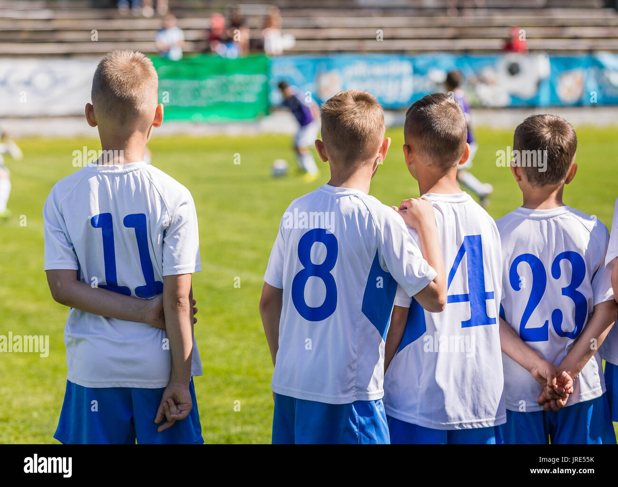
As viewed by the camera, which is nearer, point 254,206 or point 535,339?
point 535,339

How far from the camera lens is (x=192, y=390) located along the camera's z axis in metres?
2.83

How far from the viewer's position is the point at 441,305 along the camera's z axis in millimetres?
2578

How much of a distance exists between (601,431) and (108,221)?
2.30 m

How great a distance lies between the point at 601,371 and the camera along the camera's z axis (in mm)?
3029

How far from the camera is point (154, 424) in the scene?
2.70 m

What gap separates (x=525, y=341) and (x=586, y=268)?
1.37ft

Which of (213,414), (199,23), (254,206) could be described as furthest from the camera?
(199,23)

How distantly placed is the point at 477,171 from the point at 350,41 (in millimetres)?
11586

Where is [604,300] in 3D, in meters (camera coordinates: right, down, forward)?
(1.28, 0.24, 2.89)

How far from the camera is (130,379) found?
8.71ft

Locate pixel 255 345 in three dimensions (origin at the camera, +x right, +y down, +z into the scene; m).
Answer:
(-0.49, 0.93, 6.11)

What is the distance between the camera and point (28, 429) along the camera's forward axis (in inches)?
176

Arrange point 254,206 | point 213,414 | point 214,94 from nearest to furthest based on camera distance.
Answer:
point 213,414 → point 254,206 → point 214,94

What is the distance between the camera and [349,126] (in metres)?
2.64

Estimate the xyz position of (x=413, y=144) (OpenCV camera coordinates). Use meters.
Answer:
(0.44, -0.42, 2.82)

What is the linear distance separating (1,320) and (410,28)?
22.6 metres

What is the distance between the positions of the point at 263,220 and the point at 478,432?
27.5 ft

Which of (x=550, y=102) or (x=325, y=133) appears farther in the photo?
(x=550, y=102)

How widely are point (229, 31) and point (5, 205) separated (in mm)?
13875

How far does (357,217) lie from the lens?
8.48ft

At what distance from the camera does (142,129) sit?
8.88 ft

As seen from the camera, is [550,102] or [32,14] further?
[32,14]
